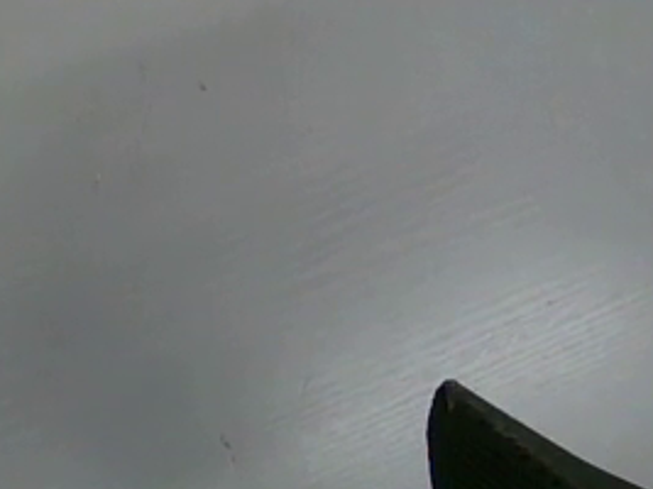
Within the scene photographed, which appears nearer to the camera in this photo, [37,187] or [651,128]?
[37,187]

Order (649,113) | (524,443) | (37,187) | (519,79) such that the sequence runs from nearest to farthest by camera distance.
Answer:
(524,443) < (37,187) < (519,79) < (649,113)

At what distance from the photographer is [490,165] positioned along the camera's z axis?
384mm

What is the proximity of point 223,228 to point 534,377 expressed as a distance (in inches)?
5.72

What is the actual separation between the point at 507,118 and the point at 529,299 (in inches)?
2.81

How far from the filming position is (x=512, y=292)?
39.1 centimetres

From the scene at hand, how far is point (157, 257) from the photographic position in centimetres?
32.6

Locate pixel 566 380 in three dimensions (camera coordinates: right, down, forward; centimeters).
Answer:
(9.6, 5.5, 40.5)

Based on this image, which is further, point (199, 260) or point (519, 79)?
point (519, 79)

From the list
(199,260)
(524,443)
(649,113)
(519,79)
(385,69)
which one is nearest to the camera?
(524,443)

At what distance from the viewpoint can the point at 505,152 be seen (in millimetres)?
387

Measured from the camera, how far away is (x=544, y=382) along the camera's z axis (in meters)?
0.400

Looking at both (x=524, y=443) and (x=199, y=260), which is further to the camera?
(x=199, y=260)

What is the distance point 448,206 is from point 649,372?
4.79 inches

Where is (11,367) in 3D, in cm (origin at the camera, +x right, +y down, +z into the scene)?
(-10.3, 4.1, 30.4)

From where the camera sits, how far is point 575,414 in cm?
40.8

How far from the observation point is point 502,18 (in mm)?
384

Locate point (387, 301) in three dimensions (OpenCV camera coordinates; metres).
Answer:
(0.022, 0.022, 0.366)

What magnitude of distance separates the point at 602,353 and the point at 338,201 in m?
0.136

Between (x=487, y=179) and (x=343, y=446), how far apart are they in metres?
0.116

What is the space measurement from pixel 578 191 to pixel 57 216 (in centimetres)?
21.0

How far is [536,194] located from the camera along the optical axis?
0.394m

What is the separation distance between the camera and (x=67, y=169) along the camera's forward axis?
311 millimetres
